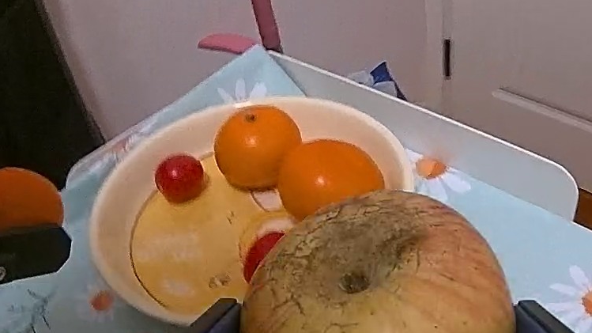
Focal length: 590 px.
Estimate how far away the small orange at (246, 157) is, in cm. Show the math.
True size ≈ 5.8 cm
Endpoints: (231, 184), (276, 108)
Size in the image = √((276 − 231)² + (184 − 108)²) = 88 px
Distance = focal length × true size / size in the image = 590 × 5.8 / 88 = 38.9 cm
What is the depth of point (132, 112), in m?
0.92
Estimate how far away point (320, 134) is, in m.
0.42
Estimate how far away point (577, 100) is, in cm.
133.0
